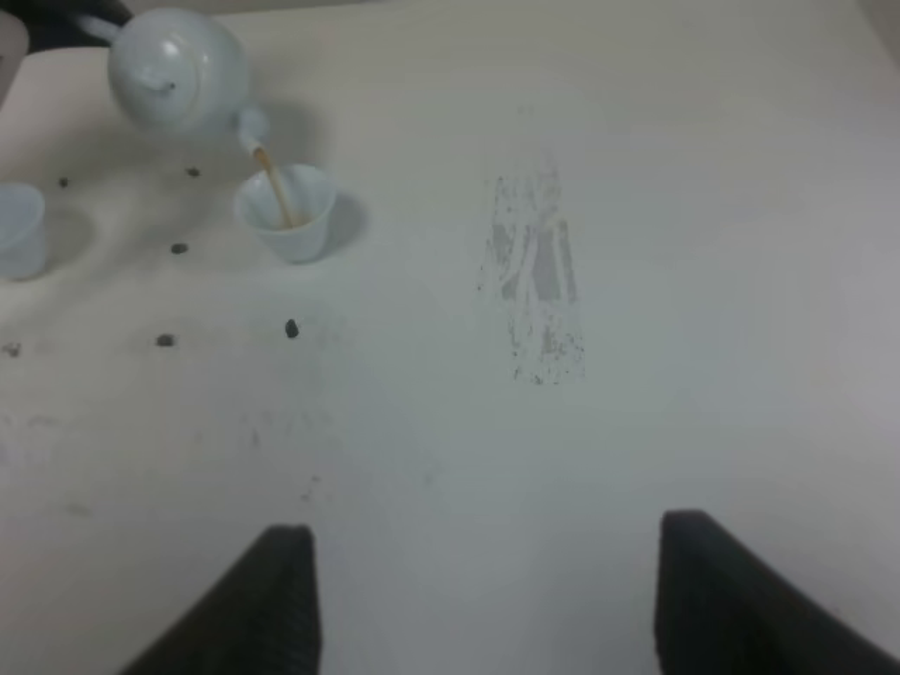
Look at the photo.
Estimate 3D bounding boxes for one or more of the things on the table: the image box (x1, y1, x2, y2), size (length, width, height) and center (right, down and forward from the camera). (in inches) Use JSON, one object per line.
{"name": "white cup", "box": [233, 165, 336, 263], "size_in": [2.2, 1.8, 1.6], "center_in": [-3.6, -2.6, 19.3]}

